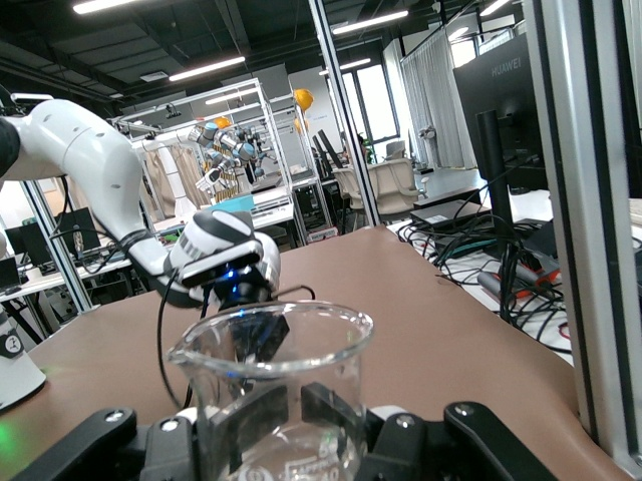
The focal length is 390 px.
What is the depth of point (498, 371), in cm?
51.2
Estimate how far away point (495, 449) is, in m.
0.090
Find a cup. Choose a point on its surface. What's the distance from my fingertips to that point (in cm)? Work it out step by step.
Where the fingertips would meet: pixel (297, 383), depth ≈ 16.4 cm
Cup: pixel (273, 370), depth ≈ 9.9 cm
Forward = object depth - fingertip depth = 9.9 - 16.4 = -6.5 cm
Right of the fingertips ≈ -0.2 cm
Down from the fingertips ≈ -2.7 cm
Total distance = √(forward² + right² + down²) = √((-6.5)² + (-0.2)² + (-2.7)²) = 7.0 cm
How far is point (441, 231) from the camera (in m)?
1.100
